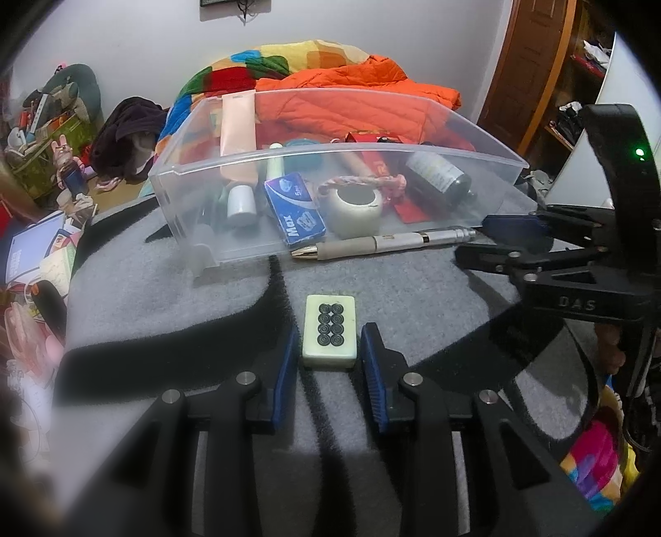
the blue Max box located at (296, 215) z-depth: 14 cm
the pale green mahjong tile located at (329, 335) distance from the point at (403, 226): 10 cm
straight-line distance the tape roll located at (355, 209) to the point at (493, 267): 10 cm
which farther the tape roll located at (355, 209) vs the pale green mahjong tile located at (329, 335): The tape roll
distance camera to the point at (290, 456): 9 cm
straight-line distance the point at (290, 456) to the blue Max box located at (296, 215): 12 cm
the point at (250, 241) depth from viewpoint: 15 cm
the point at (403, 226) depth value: 17 cm
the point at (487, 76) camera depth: 149 cm
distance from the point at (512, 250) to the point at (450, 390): 9 cm
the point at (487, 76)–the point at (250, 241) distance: 264 cm
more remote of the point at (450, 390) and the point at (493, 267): The point at (493, 267)
